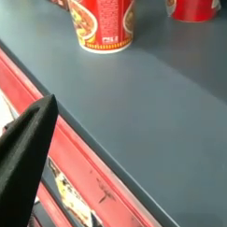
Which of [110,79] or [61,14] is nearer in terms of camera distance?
[110,79]

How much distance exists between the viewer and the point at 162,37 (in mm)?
423

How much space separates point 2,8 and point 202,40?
1.059ft

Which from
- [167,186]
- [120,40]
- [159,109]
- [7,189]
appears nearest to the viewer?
[7,189]

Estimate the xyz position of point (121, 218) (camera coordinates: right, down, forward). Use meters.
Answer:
(0.007, 0.085, 0.250)

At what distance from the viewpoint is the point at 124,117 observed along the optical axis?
309mm

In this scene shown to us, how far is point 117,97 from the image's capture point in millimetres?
332

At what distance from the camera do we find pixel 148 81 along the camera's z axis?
1.144ft

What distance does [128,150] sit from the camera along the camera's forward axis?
27.7 cm

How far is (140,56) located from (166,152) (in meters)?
0.161

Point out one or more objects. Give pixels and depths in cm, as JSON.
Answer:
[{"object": "bare grey shelf board", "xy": [212, 135], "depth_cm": 27.9}]

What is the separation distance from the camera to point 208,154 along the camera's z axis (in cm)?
26.3

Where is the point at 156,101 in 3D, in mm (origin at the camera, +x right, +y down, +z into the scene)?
(46, -13, 322)

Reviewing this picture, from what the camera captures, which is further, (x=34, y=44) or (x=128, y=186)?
(x=34, y=44)

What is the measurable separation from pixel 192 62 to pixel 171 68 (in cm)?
3.0

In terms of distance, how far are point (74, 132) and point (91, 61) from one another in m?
0.119

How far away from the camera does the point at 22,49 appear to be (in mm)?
417

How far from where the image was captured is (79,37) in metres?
0.402
